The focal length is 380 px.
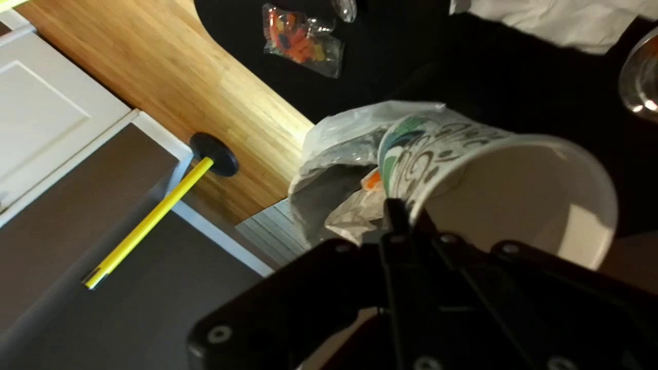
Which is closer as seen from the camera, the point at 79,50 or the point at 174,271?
the point at 79,50

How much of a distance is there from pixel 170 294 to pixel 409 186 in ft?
10.72

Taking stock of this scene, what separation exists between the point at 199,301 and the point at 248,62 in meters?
2.86

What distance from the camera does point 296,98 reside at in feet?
2.35

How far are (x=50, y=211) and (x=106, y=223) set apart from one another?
0.946ft

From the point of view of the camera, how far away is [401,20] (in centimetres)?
51.9

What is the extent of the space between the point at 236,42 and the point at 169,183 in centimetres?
230.8

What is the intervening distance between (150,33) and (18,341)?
1.90m

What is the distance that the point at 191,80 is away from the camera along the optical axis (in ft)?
7.09

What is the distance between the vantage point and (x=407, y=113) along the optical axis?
0.37 metres

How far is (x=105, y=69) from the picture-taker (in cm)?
243.9

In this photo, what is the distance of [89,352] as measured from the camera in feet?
8.58

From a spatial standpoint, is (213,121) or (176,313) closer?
(213,121)

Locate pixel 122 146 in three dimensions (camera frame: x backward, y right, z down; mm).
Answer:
(-2514, -1395, -269)

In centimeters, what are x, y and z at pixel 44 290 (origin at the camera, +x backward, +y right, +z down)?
(-203.1, -154.7, 55.8)

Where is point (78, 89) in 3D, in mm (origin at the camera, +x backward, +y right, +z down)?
(-2475, -1663, -636)

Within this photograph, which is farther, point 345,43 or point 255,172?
point 255,172

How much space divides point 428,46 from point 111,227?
7.720ft

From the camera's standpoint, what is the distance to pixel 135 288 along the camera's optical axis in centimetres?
289.7

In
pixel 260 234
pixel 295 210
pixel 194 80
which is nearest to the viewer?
pixel 295 210

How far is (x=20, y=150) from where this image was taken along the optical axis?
2194 millimetres

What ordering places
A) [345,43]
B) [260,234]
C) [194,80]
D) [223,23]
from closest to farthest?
1. [345,43]
2. [223,23]
3. [194,80]
4. [260,234]

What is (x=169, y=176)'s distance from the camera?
8.712ft
